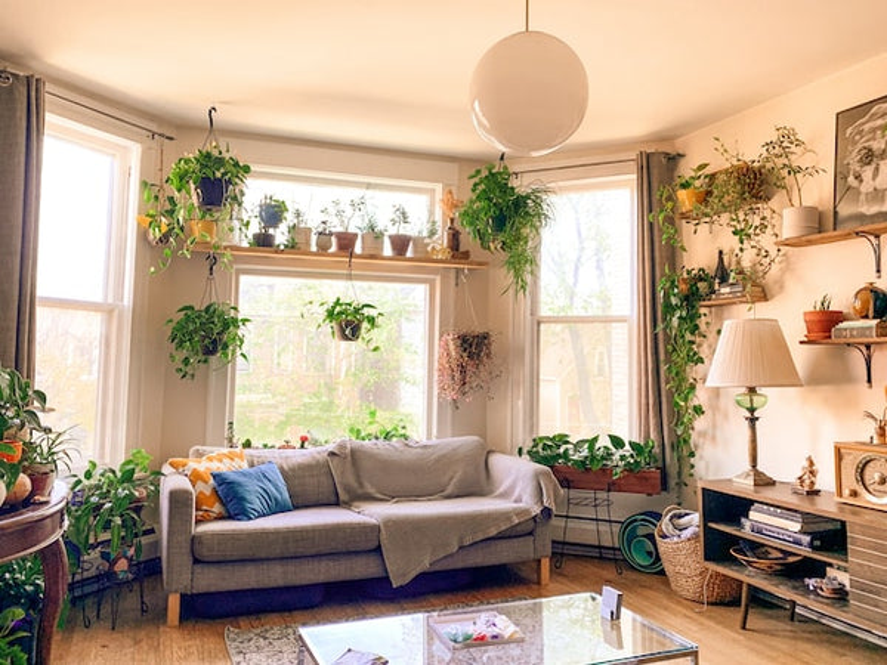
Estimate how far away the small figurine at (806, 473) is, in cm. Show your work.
Opposite edges: (807, 455), (810, 494)
True size ≈ 18.1 cm
Apparent size = √((810 - 807)² + (494 - 455)²) = 39 px
Focal length ≈ 700 px
Depth = focal length · true size / apparent size = 700 · 18.1 / 39 = 324.9 cm
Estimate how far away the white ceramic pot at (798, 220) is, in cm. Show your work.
Opposite edges: (781, 222), (820, 222)
True size ≈ 18.6 cm
Apparent size = 820 - 781 = 39 px
Depth = focal length · true size / apparent size = 700 · 18.6 / 39 = 333.8 cm
